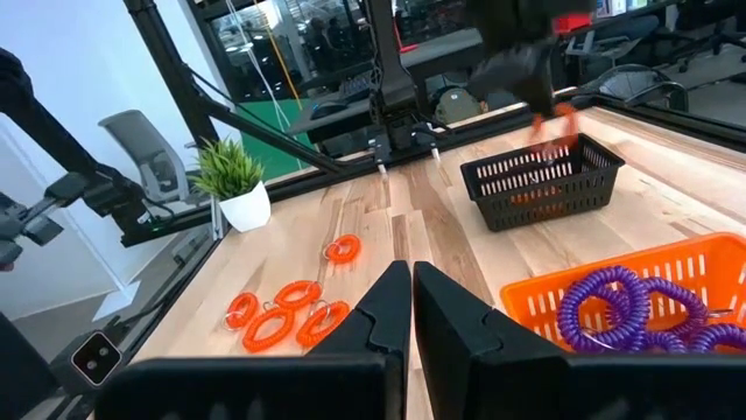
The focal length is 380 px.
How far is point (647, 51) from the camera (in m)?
3.040
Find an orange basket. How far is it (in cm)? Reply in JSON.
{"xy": [701, 261], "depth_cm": 24.8}
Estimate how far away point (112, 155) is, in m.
3.011
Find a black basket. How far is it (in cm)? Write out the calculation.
Position in the image: (529, 187)
Opposite edges: (473, 199), (623, 163)
Size in the image = sqrt((623 - 473)**2 + (199 - 163)**2) = 154 px
Real size ~ 15.1 cm
Depth = focal length * real size / size in the image = 380 * 15.1 / 154 = 37.3 cm
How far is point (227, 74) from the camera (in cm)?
376.4
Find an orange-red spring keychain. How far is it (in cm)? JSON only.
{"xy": [343, 250], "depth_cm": 50.9}
